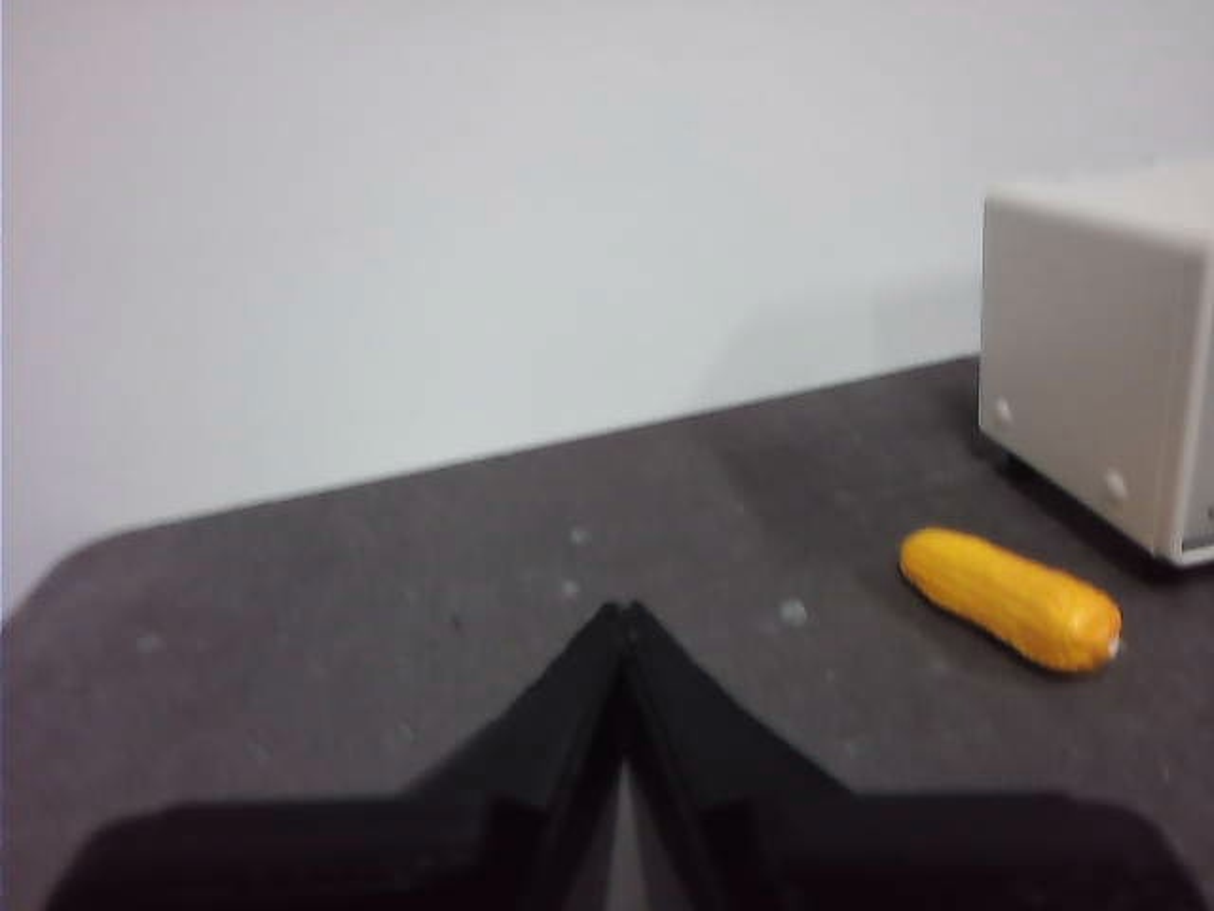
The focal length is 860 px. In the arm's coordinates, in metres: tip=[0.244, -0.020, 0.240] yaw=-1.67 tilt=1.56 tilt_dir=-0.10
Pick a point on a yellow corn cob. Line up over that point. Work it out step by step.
Yellow corn cob: at (1011, 598)
Where the gripper would land: below the picture
Error right in the picture ≈ 0.174 m
Error up in the picture ≈ 0.280 m
Picture right, in the arm's axes = (cos(yaw), sin(yaw)) = (cos(-1.67), sin(-1.67)) = (-0.099, -0.995)
Picture up, in the arm's axes = (-sin(yaw), cos(yaw)) = (0.995, -0.099)
Move = error right × picture right + error up × picture up = 0.174 × (-0.099, -0.995) + 0.280 × (0.995, -0.099) = (0.261, -0.201) m
Goal = tip + move = (0.244, -0.020) + (0.261, -0.201) = (0.505, -0.221) m
Distance to move = √(0.261² + (-0.201)²) = 0.329 m
Lined up already (within 0.02 m)? 0.329 ≥ 0.02, so no
